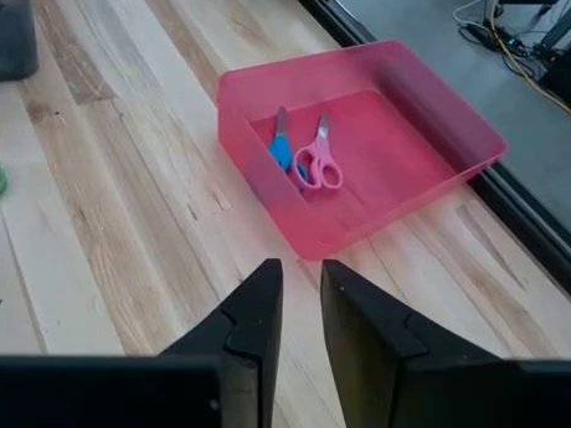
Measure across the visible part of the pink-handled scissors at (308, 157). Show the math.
Actual size ≈ 4.0 cm
Edge pixels: (293, 161), (329, 152)
Size in the image = sqrt((329 - 293)^2 + (161 - 152)^2) = 37 px
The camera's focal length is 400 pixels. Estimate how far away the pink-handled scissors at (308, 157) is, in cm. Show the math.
Distance from the camera = focal length * actual size / size in the image = 400 * 4.0 / 37 = 43.2 cm
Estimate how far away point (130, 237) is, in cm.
33.2
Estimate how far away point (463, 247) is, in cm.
41.6
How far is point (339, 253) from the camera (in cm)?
37.5
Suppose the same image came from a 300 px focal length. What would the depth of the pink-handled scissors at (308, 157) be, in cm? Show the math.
Distance from the camera = focal length * actual size / size in the image = 300 * 4.0 / 37 = 32.4 cm
